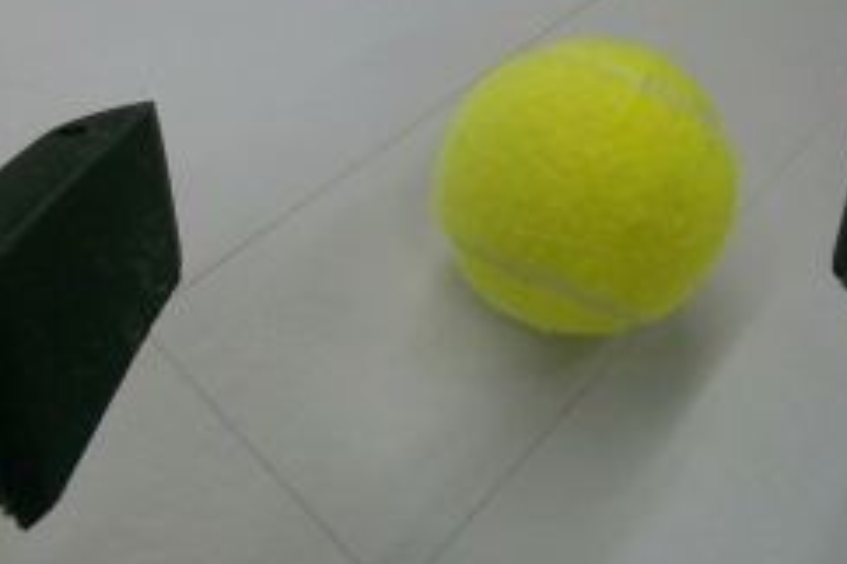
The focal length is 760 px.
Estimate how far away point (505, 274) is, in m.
0.16
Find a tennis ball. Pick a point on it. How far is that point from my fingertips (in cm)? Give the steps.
Where the fingertips would meet: pixel (491, 173), depth ≈ 10.8 cm
Tennis ball: pixel (586, 162), depth ≈ 14.5 cm
Ahead = object depth − fingertip depth = 14.5 − 10.8 = 3.7 cm
Right of the fingertips ≈ 2.0 cm
Down from the fingertips ≈ -0.4 cm
Total distance = √(ahead² + right² + down²) = √(3.7² + 2.0² + (-0.4)²) = 4.2 cm
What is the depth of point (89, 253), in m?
0.08
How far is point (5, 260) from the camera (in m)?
0.07
